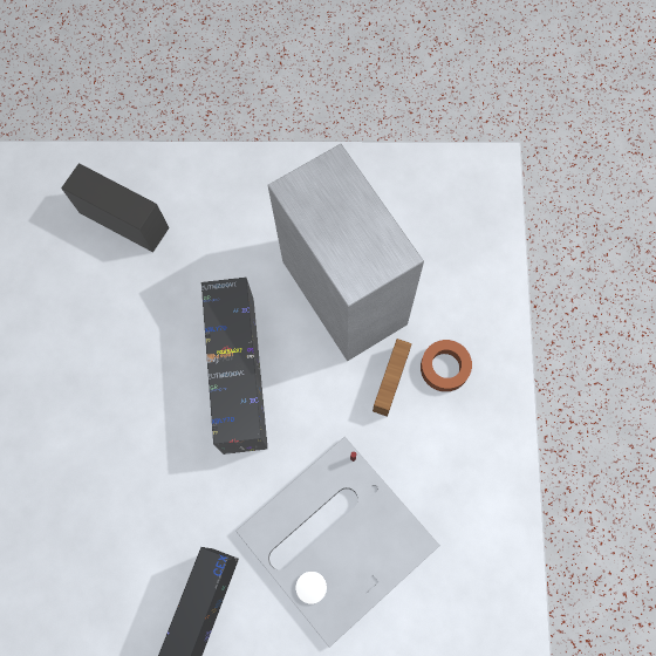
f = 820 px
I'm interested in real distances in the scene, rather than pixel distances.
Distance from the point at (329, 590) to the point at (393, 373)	23.3 cm
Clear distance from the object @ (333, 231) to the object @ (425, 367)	3.7 cm
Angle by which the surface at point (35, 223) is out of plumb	90°
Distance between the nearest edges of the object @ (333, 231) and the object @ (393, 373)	1.4 cm
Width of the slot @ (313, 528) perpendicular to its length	2.3 cm
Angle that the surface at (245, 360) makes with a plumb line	90°
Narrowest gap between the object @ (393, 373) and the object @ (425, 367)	1.6 cm
